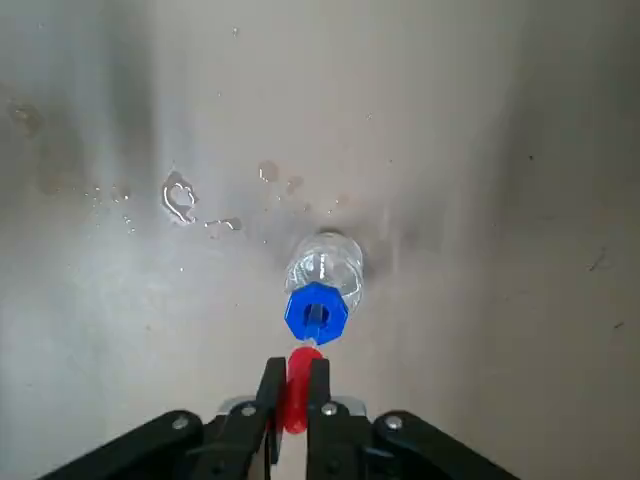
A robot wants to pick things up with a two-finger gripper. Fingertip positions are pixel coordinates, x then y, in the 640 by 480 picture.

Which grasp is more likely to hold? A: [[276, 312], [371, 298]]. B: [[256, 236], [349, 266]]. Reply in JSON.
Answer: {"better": "A", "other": "slips"}

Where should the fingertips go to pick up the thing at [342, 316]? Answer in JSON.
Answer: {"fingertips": [[277, 277], [370, 305]]}

